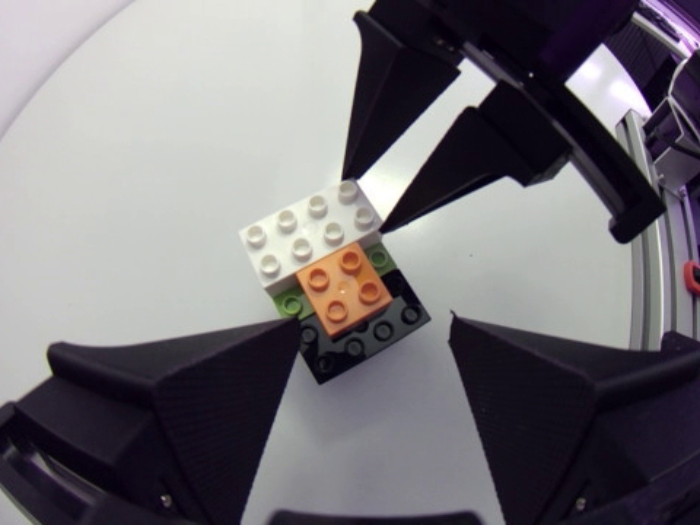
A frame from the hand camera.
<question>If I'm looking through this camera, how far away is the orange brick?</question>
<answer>140 millimetres</answer>
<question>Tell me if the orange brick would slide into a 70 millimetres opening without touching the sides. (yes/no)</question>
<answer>Yes</answer>
